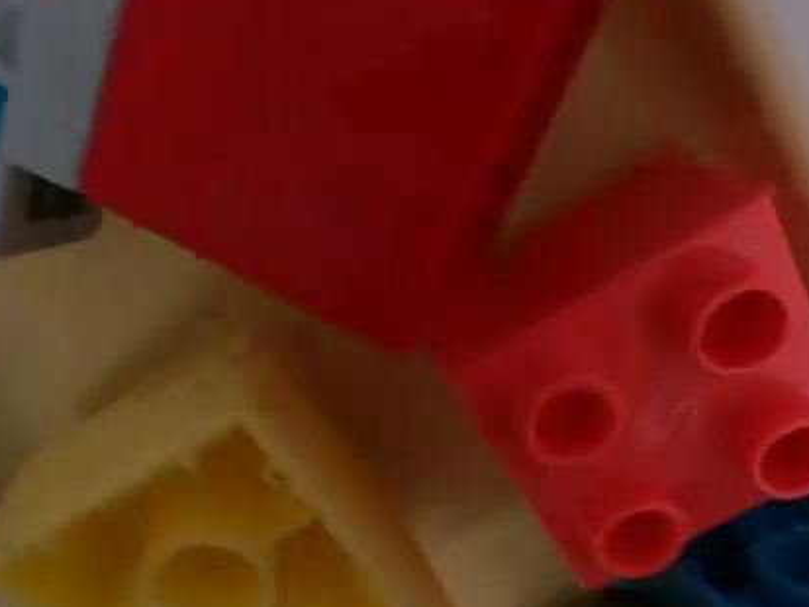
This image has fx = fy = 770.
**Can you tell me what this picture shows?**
It's a close-up of plastic toy building bricks, including red and yellow ones, on a pale beige surface.

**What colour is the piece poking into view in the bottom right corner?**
Dark blue

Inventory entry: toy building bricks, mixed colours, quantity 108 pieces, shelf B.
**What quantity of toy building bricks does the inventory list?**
108 pieces

**What width must the gripper clear to close on the red block at pixel <655, 373>? (in mm) Just the number.**
32

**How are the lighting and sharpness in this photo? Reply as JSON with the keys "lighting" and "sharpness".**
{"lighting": "dim", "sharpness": "somewhat soft"}

